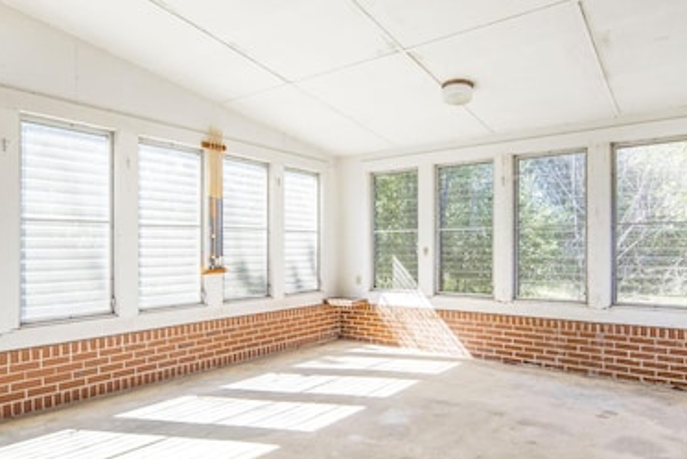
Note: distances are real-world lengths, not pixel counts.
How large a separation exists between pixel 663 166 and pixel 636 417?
249cm

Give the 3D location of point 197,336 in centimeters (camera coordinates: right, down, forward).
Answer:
(-155, 114, 514)

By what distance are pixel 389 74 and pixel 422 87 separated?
40 centimetres

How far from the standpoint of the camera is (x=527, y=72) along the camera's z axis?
4.26 meters

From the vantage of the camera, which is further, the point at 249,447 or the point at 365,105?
the point at 365,105

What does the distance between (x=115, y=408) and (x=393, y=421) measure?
229 centimetres

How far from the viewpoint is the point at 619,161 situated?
5.02 metres

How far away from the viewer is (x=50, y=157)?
4.15 m

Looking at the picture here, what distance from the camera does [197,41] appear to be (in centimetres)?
419

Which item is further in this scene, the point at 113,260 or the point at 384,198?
the point at 384,198

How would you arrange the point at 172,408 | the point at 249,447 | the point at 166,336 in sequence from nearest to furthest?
the point at 249,447, the point at 172,408, the point at 166,336

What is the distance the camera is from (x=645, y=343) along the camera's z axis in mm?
4716

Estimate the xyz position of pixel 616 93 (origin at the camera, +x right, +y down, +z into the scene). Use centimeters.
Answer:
(249, -124, 449)

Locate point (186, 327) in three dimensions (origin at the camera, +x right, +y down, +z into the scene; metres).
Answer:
(-1.63, 1.02, 5.04)

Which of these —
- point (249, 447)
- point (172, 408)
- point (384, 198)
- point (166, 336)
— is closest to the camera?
point (249, 447)

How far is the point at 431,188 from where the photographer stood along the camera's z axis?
6208mm

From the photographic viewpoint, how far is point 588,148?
5.11m

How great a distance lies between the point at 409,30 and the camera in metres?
3.80

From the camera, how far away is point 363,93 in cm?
498

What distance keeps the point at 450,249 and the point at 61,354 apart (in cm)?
433

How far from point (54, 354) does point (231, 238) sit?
218cm

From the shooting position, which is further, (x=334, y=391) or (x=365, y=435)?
(x=334, y=391)

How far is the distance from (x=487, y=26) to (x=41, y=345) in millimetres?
4314
